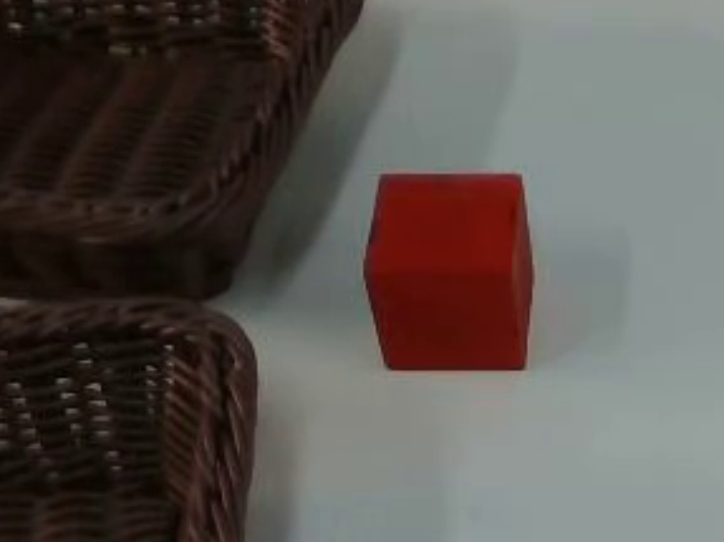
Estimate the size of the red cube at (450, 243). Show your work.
Real size ≈ 6.6 cm
Edges: (450, 175), (450, 369)
Size in pixels = 369 - 175 = 194 px
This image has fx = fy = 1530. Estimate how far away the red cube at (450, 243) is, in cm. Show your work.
Distance = focal length * real size / size in pixels = 1530 * 6.6 / 194 = 52.1 cm
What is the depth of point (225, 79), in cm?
62.1
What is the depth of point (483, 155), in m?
0.606
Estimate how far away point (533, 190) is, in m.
0.590
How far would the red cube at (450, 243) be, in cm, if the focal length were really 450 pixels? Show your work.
Distance = focal length * real size / size in pixels = 450 * 6.6 / 194 = 15.3 cm
